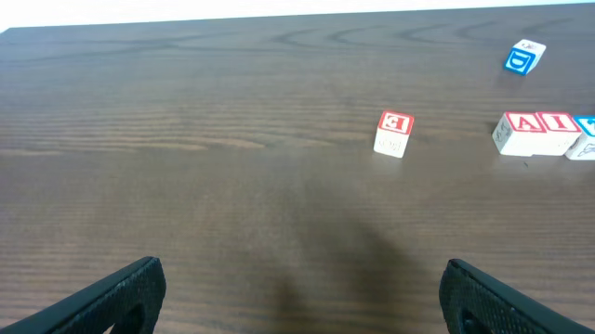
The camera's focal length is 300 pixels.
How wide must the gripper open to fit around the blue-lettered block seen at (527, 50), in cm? About 3.4 cm across.
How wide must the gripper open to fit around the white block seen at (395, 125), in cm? About 2.9 cm across.
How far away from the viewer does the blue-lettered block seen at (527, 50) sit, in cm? Close to 37.5 cm.
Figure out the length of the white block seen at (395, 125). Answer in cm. I make the white block seen at (395, 125) about 4.1 cm.
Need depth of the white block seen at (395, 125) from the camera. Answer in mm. 286 mm.
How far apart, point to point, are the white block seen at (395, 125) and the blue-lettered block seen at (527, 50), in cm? I get 24.0 cm.
